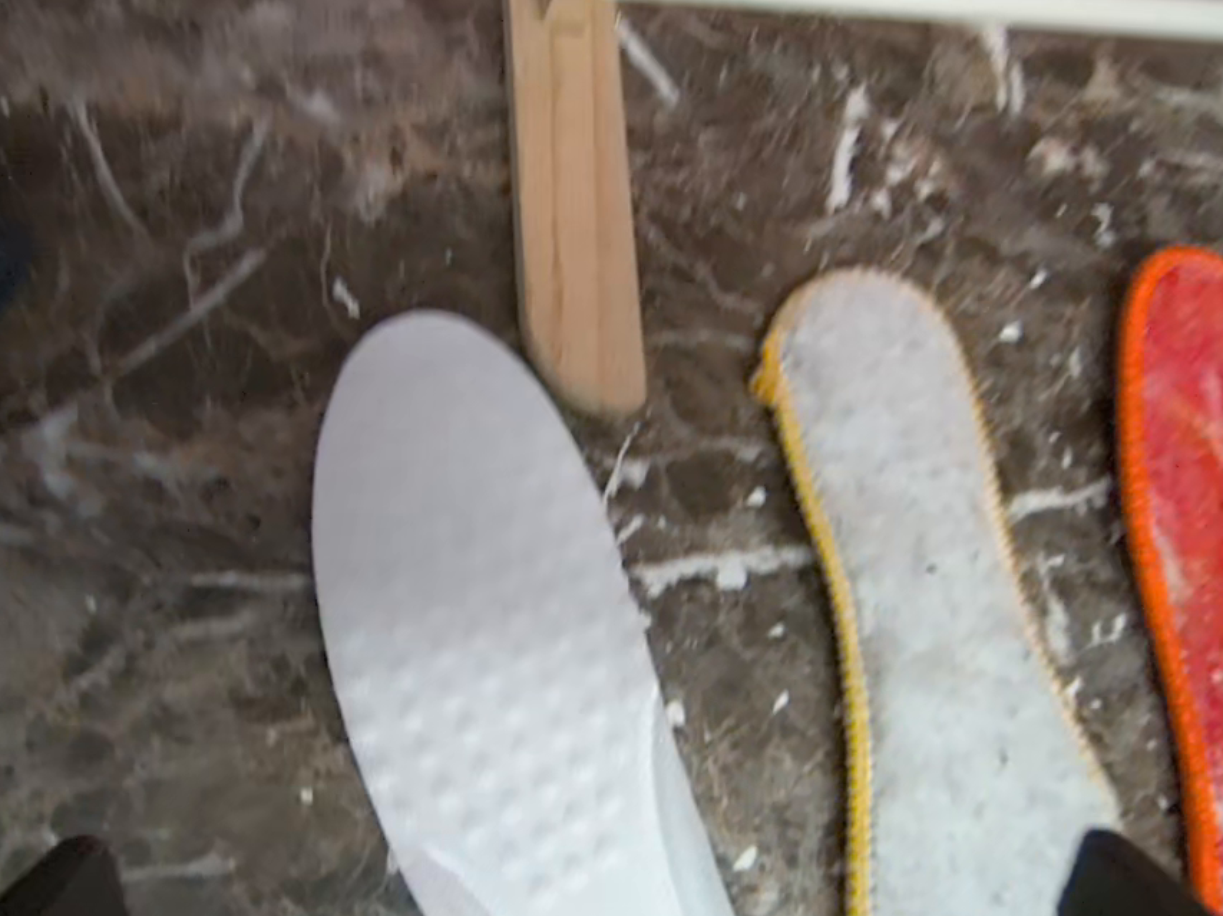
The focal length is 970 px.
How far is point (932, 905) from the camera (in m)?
0.228
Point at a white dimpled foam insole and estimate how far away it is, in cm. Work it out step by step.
Position in the image: (476, 605)
Edge pixels: (393, 847), (675, 749)
Apparent size = sqrt((675 - 393)**2 + (847 - 749)**2) = 299 px
Physical size ~ 6.7 cm
Distance from the camera = focal length * physical size / apparent size = 970 * 6.7 / 299 = 21.7 cm
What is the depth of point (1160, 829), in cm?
25.6
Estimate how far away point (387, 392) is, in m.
0.238
